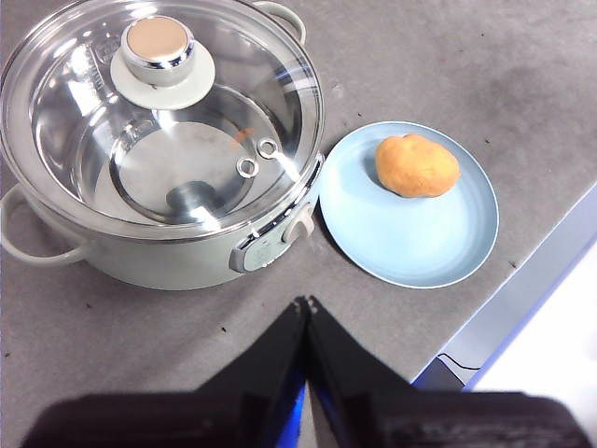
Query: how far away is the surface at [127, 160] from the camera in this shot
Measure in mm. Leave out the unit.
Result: 415
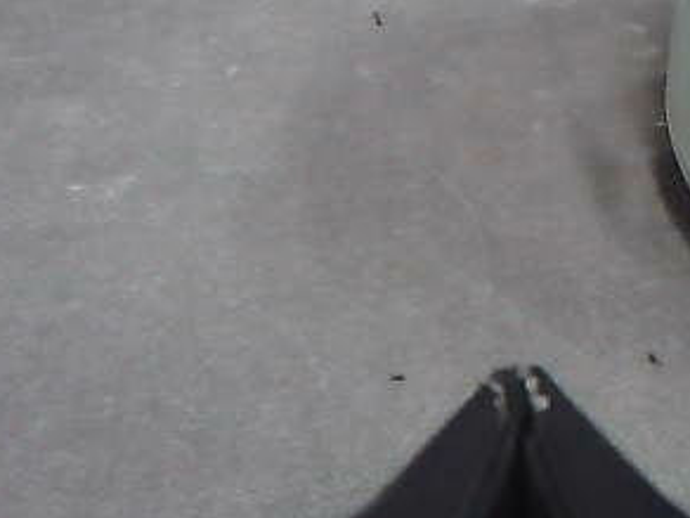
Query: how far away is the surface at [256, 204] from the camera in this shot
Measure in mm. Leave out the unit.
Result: 387
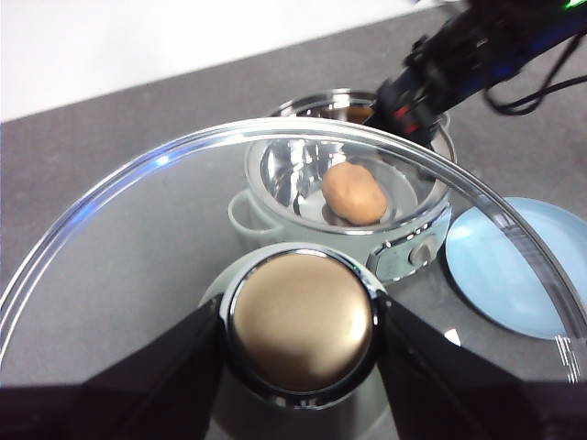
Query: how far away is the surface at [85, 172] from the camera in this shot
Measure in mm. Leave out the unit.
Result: 677
